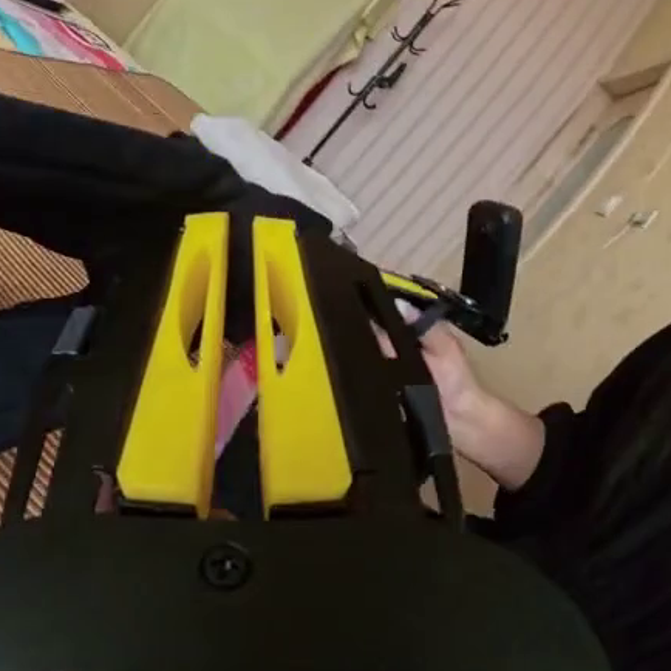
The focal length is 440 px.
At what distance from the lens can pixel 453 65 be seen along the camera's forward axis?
2.405 meters

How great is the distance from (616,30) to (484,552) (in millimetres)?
3520

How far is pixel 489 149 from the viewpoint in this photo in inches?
102.93

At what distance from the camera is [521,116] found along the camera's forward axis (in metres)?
2.511

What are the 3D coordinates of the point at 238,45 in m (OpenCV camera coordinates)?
(-0.473, -1.529, 1.935)

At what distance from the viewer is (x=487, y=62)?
2.385 meters

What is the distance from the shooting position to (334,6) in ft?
6.209

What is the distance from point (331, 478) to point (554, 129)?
10.325 feet

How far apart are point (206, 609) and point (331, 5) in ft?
8.352

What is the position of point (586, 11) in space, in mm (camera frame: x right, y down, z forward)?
(1836, -1982, 2182)

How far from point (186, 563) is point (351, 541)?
2.2 centimetres

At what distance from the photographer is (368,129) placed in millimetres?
2608

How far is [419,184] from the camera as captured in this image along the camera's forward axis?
274.2 centimetres

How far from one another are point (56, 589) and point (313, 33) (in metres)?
2.473

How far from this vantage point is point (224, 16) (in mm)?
1877

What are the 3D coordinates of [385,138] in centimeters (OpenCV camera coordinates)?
(36.0, -123.9, 262.7)

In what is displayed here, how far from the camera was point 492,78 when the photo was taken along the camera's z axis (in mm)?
2425
